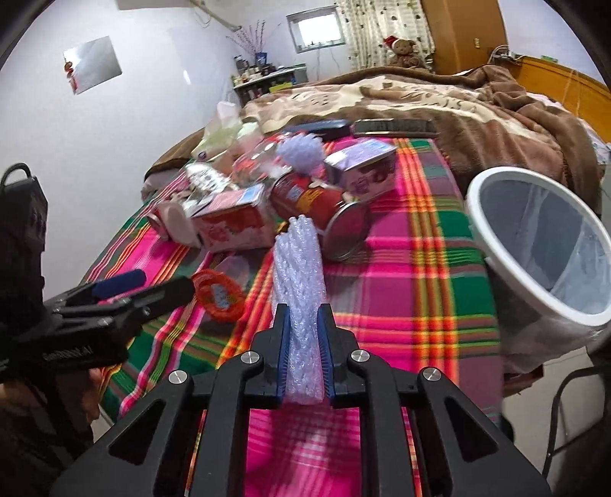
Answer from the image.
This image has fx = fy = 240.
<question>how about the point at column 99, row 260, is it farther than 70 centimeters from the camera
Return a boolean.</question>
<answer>False</answer>
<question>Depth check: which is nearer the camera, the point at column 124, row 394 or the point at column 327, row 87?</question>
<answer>point at column 124, row 394</answer>
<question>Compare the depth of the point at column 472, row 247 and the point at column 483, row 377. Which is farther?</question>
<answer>point at column 472, row 247</answer>
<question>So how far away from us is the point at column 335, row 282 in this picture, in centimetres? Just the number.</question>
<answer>17.2</answer>
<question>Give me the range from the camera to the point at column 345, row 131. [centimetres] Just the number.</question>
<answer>36.6</answer>
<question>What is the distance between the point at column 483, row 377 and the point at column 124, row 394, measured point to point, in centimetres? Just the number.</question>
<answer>26.7</answer>
